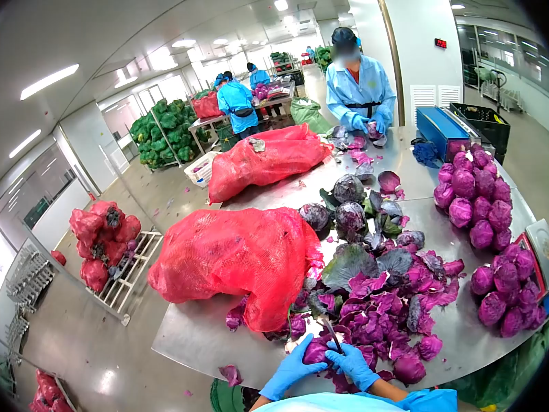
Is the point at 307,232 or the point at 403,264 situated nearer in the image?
the point at 403,264

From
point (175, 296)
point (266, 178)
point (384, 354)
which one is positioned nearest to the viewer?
point (384, 354)

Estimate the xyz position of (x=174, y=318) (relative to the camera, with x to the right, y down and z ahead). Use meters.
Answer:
(-0.386, 0.446, 0.675)

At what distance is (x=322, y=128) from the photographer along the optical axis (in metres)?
2.556

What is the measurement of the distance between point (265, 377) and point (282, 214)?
1.793ft

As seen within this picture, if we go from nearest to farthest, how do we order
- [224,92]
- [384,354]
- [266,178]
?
1. [384,354]
2. [266,178]
3. [224,92]

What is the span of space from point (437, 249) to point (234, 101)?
2.782 m

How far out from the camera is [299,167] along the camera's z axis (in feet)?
3.793

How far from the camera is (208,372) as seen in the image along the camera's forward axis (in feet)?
1.620

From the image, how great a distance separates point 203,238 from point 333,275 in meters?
0.433

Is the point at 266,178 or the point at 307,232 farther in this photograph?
the point at 266,178

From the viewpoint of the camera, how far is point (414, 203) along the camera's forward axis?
789 mm

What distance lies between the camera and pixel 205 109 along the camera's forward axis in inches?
117.77

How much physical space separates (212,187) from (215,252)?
0.581 m

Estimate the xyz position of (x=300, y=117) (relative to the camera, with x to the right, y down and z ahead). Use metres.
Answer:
(0.351, -1.133, 2.550)

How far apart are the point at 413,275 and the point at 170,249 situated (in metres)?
0.820

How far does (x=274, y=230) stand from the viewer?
2.228 ft

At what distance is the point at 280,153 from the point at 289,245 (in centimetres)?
62.4

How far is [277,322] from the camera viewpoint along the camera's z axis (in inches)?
21.44

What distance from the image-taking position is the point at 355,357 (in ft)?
1.224

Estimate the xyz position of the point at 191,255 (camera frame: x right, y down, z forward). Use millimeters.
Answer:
(-271, 163, 641)

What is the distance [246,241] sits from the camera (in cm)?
61.2

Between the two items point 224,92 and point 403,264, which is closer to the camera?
point 403,264
